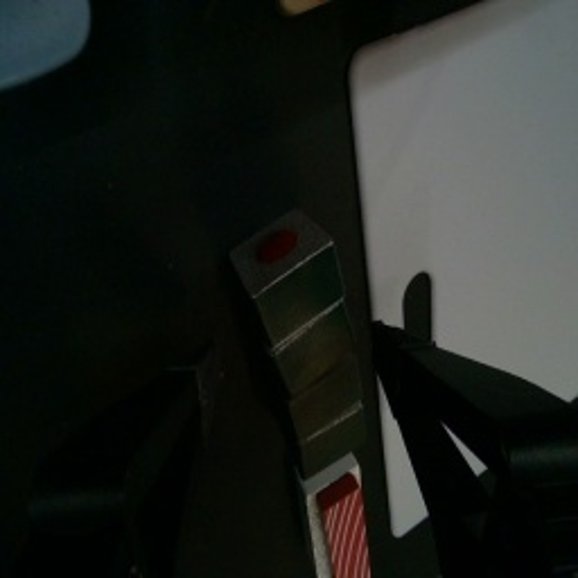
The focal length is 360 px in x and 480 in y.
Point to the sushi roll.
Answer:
(301, 319)

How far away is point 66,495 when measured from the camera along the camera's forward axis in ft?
0.22
